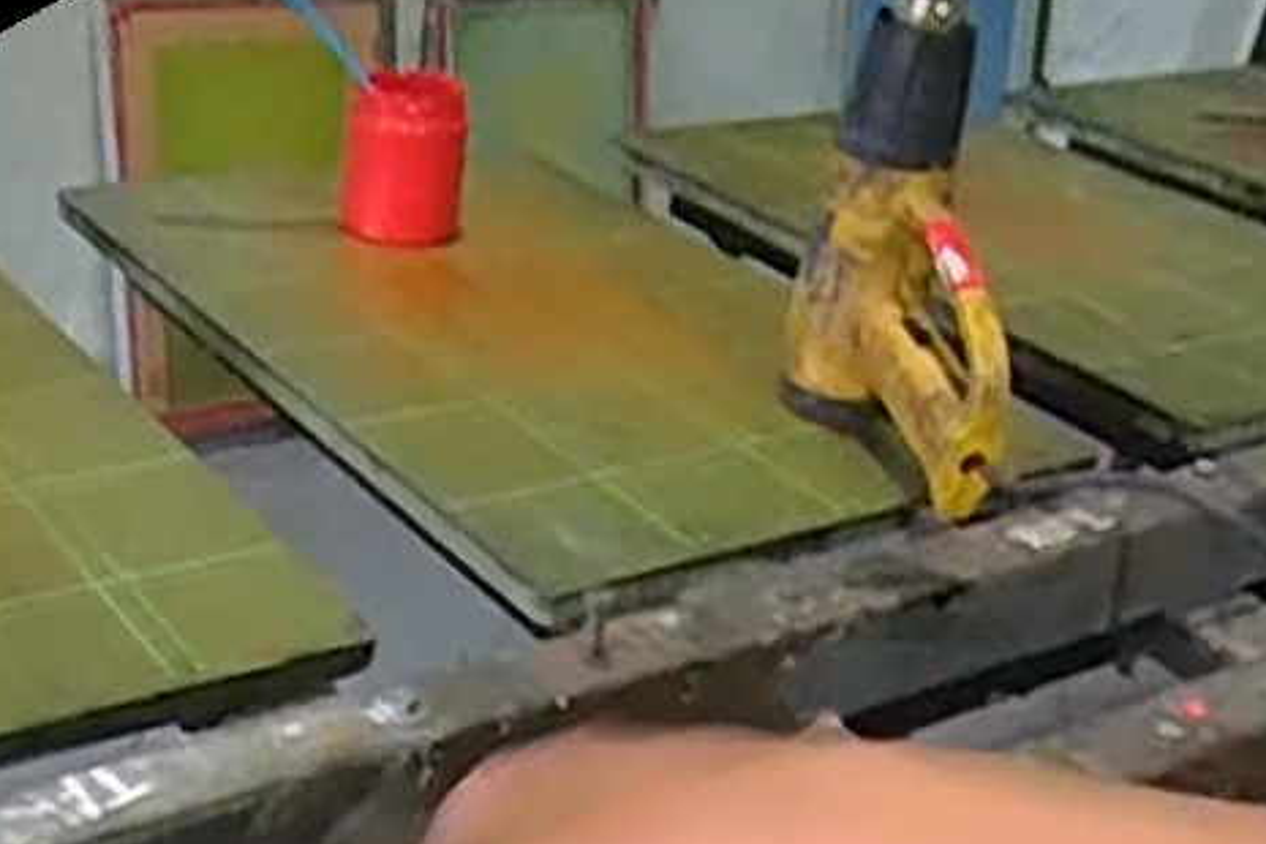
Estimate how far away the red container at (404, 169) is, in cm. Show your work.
Endpoints: (404, 70), (404, 248)
Real size ~ 12.2 cm
Size in the image = 248 - 70 = 178 px
Focal length ~ 1760 px
Distance = focal length * real size / size in the image = 1760 * 12.2 / 178 = 120.6 cm
